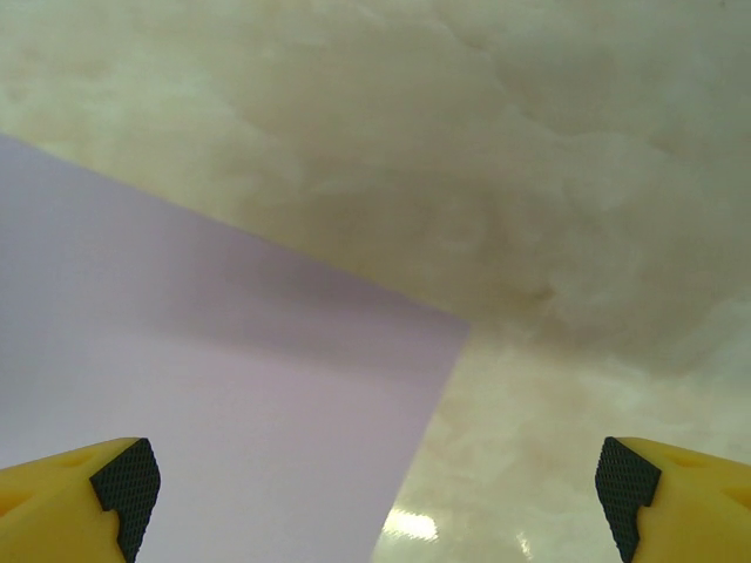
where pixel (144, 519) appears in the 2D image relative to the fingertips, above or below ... below
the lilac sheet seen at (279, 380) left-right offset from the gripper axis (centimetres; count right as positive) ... -3
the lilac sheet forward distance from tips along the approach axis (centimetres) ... 4
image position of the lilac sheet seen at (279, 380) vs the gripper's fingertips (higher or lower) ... higher
